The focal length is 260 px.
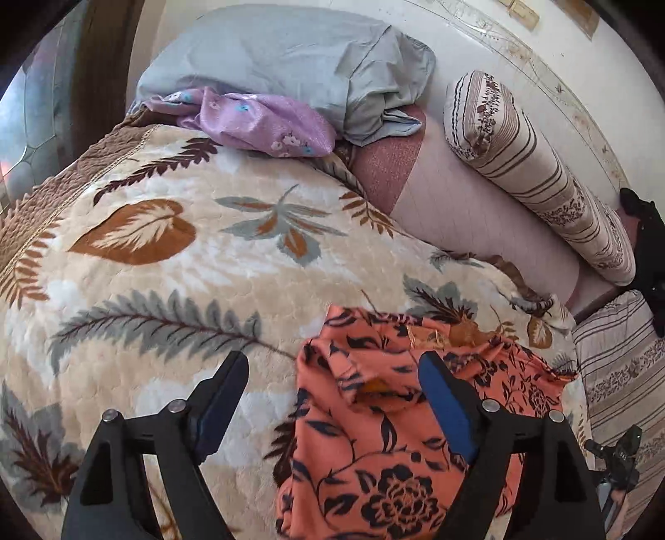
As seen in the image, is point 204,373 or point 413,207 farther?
point 413,207

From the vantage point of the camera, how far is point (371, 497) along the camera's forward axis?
14.8cm

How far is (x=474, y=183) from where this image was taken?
410mm

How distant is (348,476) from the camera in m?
0.155

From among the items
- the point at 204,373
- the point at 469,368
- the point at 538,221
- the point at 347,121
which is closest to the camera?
the point at 204,373

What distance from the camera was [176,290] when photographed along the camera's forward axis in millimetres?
212

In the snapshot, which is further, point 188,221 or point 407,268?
point 407,268

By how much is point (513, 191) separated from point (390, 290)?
1.098 ft

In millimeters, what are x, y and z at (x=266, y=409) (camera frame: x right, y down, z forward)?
(-53, 101, 186)

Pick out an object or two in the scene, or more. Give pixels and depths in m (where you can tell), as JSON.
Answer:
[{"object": "pale wall", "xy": [553, 54]}, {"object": "crumpled lilac cloth", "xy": [266, 121], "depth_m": 0.302}, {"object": "striped bolster", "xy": [532, 170], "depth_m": 0.298}, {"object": "plush cream blanket", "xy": [175, 266], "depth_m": 0.226}, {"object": "orange floral garment", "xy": [387, 449], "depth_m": 0.181}, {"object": "grey-blue pillow", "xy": [291, 54]}]

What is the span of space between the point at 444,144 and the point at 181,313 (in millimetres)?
499

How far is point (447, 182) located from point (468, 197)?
5.2 centimetres

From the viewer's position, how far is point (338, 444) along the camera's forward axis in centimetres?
17.1

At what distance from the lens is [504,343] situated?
313 millimetres

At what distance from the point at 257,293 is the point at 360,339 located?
0.359ft

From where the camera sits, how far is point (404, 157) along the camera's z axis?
40.6 centimetres

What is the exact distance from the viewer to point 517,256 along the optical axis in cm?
45.6

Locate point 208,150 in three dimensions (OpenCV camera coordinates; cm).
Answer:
(-19.8, -21.9, 33.6)
